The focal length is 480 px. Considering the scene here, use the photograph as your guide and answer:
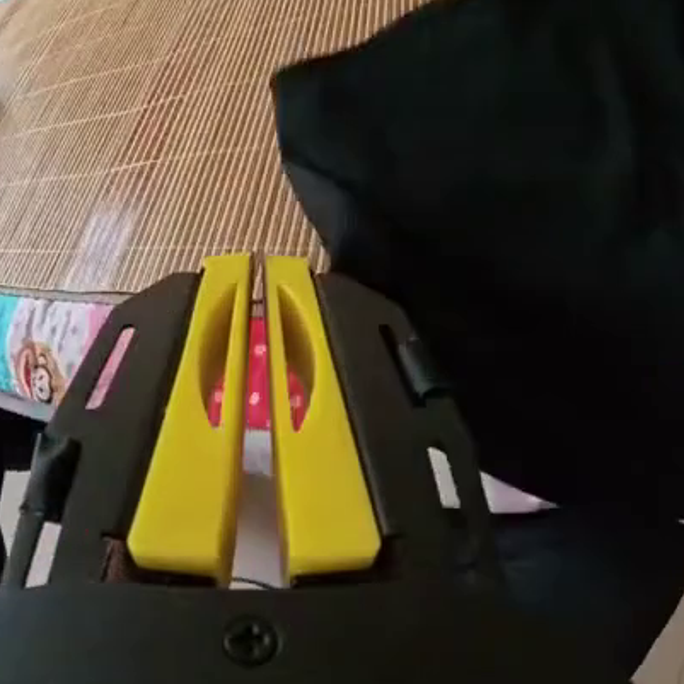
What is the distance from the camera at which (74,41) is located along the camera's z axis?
645 millimetres

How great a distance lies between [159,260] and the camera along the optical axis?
1.375ft

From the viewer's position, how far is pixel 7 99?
65.1cm

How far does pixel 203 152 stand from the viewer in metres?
0.45

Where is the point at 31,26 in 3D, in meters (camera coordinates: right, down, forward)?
(-0.673, -0.696, 0.757)

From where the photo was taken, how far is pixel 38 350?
414 mm

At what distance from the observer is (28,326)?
16.84 inches

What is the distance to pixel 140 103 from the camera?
1.688 ft

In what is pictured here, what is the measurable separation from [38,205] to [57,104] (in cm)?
21.1

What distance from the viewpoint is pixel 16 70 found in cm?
68.8

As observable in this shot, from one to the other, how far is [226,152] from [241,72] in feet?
0.40

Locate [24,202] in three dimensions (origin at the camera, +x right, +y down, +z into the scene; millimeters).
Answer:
(-415, -177, 518)

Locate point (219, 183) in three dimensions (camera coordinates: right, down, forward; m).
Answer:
(-0.117, -0.153, 0.433)

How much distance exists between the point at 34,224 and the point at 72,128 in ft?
0.52

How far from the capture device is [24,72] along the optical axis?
671 mm

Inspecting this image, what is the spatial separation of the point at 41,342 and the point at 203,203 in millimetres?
217

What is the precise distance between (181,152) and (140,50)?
267mm
